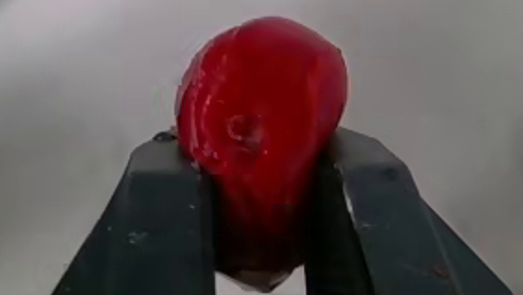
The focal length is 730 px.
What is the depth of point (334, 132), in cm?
8.5
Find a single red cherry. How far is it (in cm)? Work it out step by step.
Location: (258, 104)
Edges: (177, 128), (313, 164)
Size in pixels = √((313 - 177)² + (164 - 128)²) = 141 px
Actual size ≈ 1.6 cm
Distance from the camera = focal length × actual size / size in pixels = 730 × 1.6 / 141 = 8.3 cm
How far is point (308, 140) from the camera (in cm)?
8.0
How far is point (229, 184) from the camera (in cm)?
7.9
